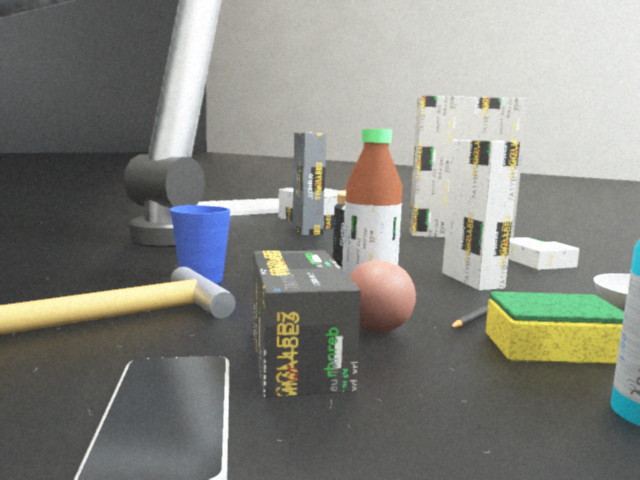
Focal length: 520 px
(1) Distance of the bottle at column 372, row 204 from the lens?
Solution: Maybe 52.2 centimeters.
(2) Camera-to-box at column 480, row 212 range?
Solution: The box at column 480, row 212 sits about 62.7 centimeters away.
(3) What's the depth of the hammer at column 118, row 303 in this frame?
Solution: It's about 49.5 centimeters away.
